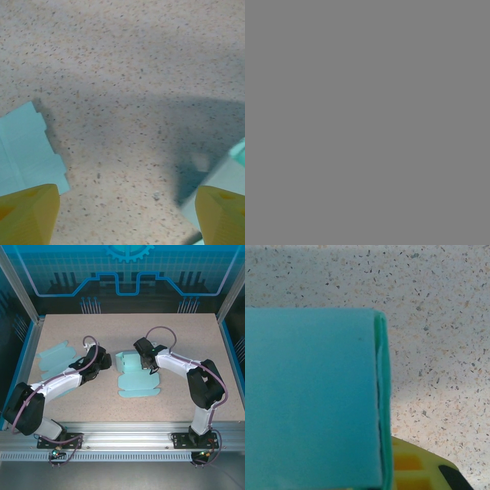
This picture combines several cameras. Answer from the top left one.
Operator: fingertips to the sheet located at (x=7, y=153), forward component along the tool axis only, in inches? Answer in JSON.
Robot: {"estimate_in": 3.4}
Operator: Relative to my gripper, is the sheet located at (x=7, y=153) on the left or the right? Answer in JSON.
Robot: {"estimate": "left"}
